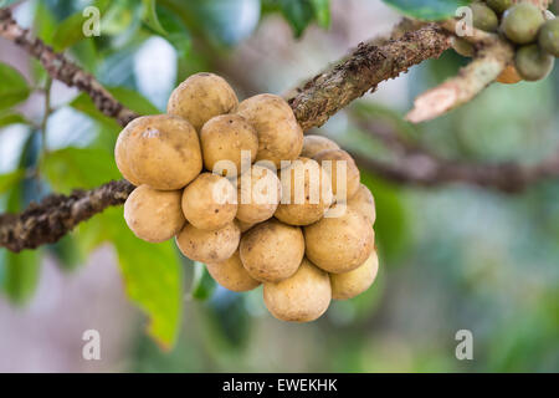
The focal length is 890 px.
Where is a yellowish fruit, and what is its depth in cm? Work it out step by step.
Location: (160, 152)
Edge pixels: (117, 141), (201, 164)
Apparent size = sqrt((201 - 117)^2 + (164 - 141)^2) = 87 px
True size ≈ 3.8 cm
Depth = focal length * true size / apparent size = 890 * 3.8 / 87 = 38.9 cm
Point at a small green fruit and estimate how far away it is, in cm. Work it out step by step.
Location: (533, 62)
Edge pixels: (516, 56), (550, 70)
Apparent size = sqrt((550 - 516)^2 + (70 - 56)^2) = 37 px
True size ≈ 1.8 cm
Depth = focal length * true size / apparent size = 890 * 1.8 / 37 = 43.3 cm
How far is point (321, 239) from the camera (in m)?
0.414
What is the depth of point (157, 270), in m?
0.615
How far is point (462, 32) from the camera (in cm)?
42.9
